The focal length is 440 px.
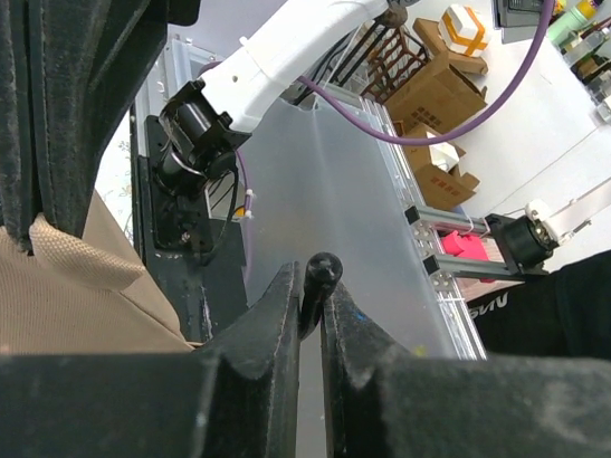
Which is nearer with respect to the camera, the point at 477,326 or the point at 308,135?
the point at 308,135

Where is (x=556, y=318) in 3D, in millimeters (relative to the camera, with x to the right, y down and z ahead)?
(535, 191, 914)

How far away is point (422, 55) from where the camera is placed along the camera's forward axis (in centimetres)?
233.9

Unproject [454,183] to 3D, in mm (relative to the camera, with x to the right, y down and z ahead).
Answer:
(670, -204, 1954)

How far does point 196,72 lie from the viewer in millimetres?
700

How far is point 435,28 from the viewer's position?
2.356m

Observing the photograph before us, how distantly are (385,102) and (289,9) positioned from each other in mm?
2094

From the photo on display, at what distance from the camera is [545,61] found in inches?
81.98

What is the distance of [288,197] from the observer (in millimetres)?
679

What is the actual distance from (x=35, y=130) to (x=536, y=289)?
1.055 metres

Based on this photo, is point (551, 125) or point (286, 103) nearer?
point (286, 103)

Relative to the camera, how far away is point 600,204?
0.871 meters

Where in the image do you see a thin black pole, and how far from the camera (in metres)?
(323, 273), 0.121 metres

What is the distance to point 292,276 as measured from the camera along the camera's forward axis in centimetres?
13.2

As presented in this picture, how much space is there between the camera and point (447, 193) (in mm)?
2003

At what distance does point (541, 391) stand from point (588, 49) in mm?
2578

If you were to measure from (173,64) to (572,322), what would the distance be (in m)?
0.900

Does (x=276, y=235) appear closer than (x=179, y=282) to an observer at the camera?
No
